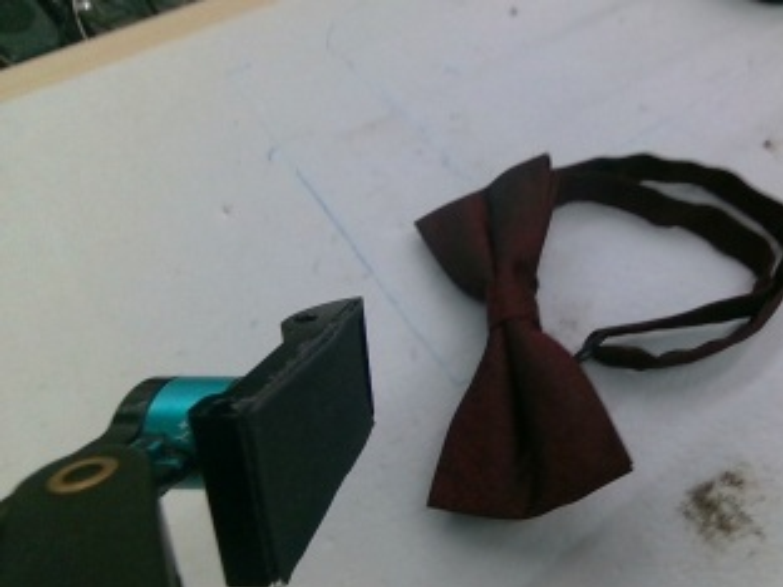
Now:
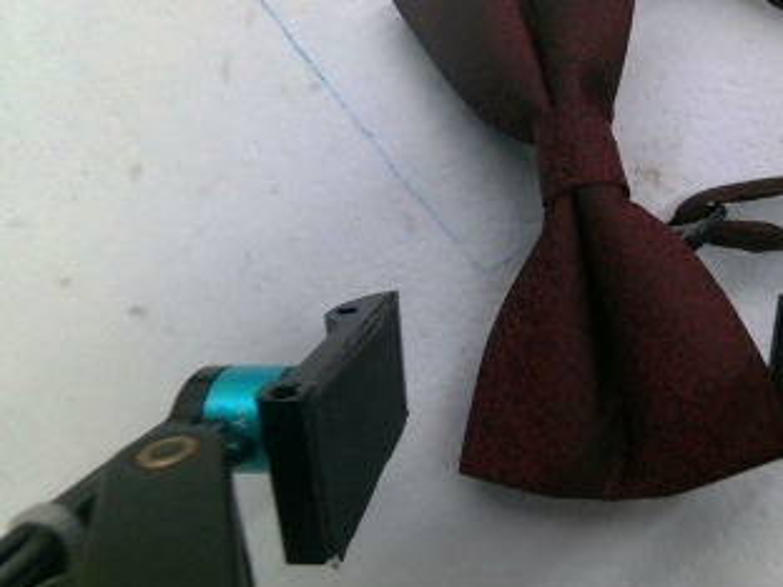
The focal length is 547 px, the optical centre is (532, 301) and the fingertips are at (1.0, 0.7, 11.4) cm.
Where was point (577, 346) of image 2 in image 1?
[504, 416]
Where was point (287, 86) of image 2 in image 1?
[349, 276]
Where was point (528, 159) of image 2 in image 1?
[484, 311]
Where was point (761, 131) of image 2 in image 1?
[645, 297]
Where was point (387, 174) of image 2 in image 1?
[403, 325]
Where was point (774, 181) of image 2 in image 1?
[648, 323]
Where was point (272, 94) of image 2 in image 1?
[339, 280]
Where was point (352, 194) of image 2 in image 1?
[380, 336]
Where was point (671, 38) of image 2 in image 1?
[587, 244]
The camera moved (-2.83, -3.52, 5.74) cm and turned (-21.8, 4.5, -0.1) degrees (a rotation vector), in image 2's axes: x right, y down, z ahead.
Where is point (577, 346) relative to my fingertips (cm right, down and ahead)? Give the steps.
Same point in image 1: (504, 416)
Lens distortion: small
Corrected for the turn = (504, 416) rotated by (21.8, -4.5, 0.1) degrees = (460, 205)
Parallax in y = 205 - 346 = -141 px
Pixels from centre = 205 - 301 = -96 px
Depth = (focal length × move down - pixels from centre × move ahead) / parallax = (547 × (-3.52) - (-96) × 5.74) / (-141) = (-1925.44 - (-551.04)) / (-141) = -1374.4 / (-141) = 9.7 cm
Right of the camera = (x - centre x) × depth / focal length = (577 - 532) × 9.7 / 547 = 0.8 cm
Down from the camera = (y - centre y) × depth / focal length = (346 - 301) × 9.7 / 547 = 0.8 cm
Offset = (right, down, depth) - fingertips = (0.8, 0.8, 9.7) - (1.0, 0.7, 11.4) = (-0.2, 0.1, -1.7) cm
Would closing now pinch that exact spot? yes
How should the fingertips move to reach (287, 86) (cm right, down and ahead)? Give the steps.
Same point in image 1: (349, 276)
Lens distortion: small
Corrected for the turn = (349, 276) rotated by (21.8, -4.5, 0.1) degrees = (279, 47)
Parallax in y = 47 - 86 = -39 px
Pixels from centre = 47 - 301 = -254 px
Depth = (focal length × move down - pixels from centre × move ahead) / parallax = (547 × (-3.52) - (-254) × 5.74) / (-39) = (-1925.44 - (-1457.96)) / (-39) = -467.48 / (-39) = 12.0 cm
Right of the camera = (x - centre x) × depth / focal length = (287 - 532) × 12.0 / 547 = -5.4 cm
Down from the camera = (y - centre y) × depth / focal length = (86 - 301) × 12.0 / 547 = -4.7 cm
Offset = (right, down, depth) - fingertips = (-5.4, -4.7, 12.0) - (1.0, 0.7, 11.4) = (-6.4, -5.4, 0.6) cm
Would closing now pinch that exact spot? no
